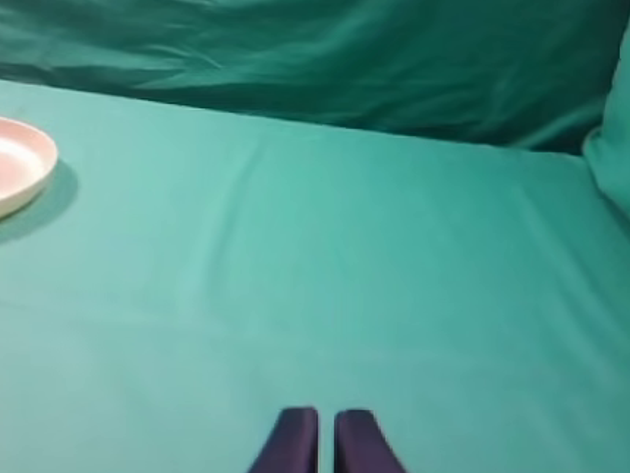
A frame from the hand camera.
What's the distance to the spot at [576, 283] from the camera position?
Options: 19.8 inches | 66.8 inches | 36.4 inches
19.8 inches
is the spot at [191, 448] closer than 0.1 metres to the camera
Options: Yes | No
No
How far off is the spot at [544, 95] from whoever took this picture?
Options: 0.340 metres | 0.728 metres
0.728 metres
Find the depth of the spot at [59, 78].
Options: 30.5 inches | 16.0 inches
30.5 inches
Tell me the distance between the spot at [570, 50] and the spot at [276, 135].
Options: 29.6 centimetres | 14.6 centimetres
29.6 centimetres
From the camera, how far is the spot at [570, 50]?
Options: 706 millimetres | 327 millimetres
706 millimetres
